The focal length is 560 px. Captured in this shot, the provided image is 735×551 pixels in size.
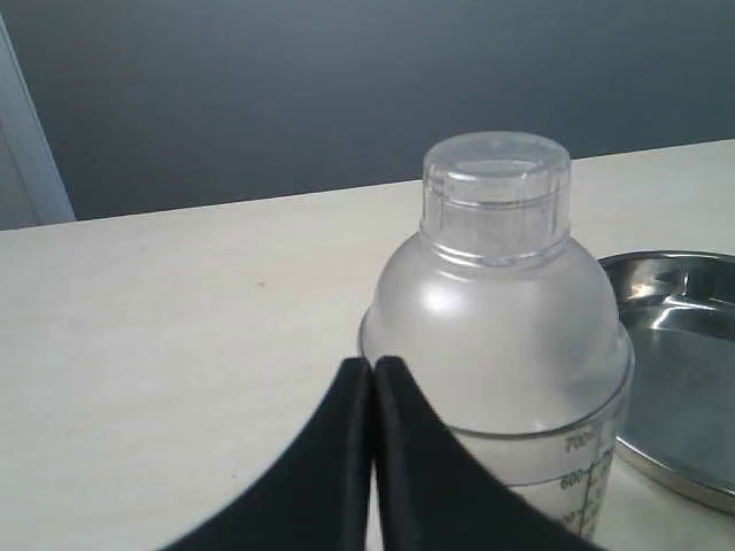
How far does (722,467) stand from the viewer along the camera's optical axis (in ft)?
1.046

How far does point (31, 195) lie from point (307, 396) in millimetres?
728

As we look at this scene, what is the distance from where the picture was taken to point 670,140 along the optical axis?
1031mm

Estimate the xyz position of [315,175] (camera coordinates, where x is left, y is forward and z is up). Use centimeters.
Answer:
(8.7, 97.7, 13.0)

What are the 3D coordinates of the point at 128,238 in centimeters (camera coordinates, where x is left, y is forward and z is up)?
(25.8, 61.9, 1.3)

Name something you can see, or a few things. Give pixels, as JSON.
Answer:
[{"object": "black measuring scale", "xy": [588, 465]}]

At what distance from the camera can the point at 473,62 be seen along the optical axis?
0.914 m

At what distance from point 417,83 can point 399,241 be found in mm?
442

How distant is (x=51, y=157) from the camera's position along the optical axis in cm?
88.4

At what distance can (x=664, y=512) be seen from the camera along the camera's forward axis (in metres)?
0.297

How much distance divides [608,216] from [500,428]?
1.493ft

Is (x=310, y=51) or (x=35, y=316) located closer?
(x=35, y=316)

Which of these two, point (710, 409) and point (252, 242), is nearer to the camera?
point (710, 409)

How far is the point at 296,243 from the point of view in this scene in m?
0.578

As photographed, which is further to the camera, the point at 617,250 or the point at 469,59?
the point at 469,59

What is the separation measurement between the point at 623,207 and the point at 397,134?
44.9 cm

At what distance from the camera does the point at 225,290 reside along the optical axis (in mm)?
510

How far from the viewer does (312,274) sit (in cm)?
52.3
